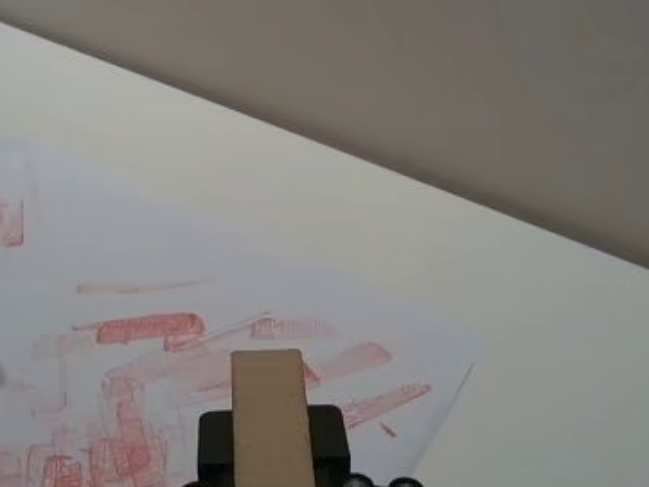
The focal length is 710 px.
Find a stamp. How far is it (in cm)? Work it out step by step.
Position in the image: (272, 453)
Edge pixels: (232, 463), (311, 460)
Apparent size = √((311 − 232)² + (463 − 460)²) = 79 px
Actual size ≈ 1.7 cm
Depth = focal length × actual size / apparent size = 710 × 1.7 / 79 = 15.3 cm
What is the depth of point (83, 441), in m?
0.24
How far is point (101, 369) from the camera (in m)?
0.27
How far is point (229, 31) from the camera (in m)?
0.41
